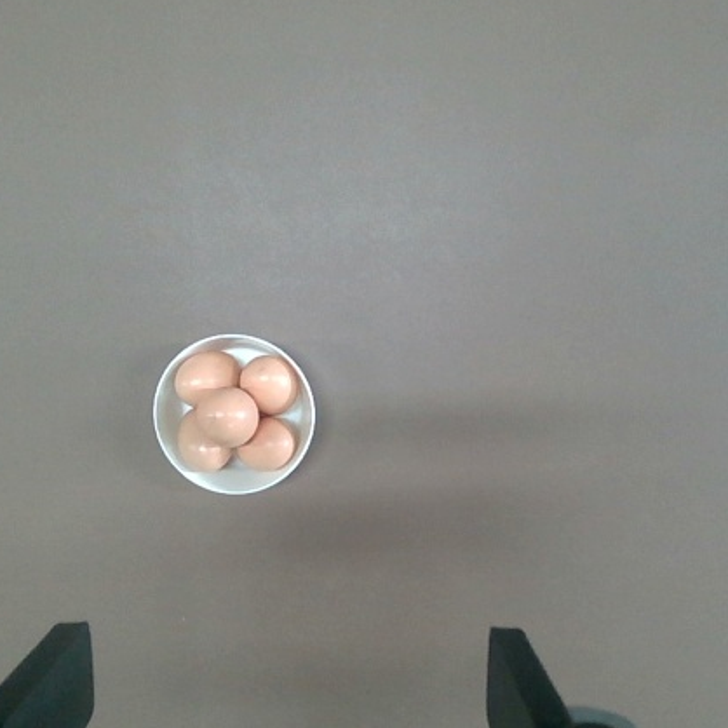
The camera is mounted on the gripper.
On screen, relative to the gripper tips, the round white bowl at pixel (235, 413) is higher.
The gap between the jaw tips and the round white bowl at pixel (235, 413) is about 31.6 cm.
